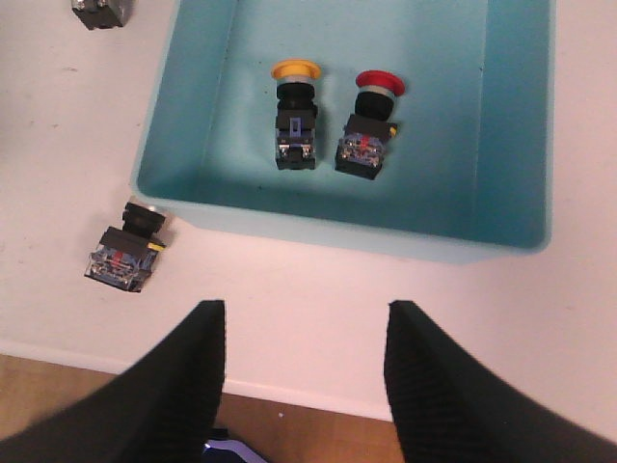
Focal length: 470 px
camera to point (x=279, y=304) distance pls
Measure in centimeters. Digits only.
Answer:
36.3
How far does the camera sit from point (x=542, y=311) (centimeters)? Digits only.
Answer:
36.6
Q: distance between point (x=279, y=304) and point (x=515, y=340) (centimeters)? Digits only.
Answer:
18.0
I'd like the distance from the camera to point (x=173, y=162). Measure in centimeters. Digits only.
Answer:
32.5
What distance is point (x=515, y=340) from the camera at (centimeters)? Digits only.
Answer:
36.1
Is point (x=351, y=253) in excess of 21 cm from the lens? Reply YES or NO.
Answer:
YES
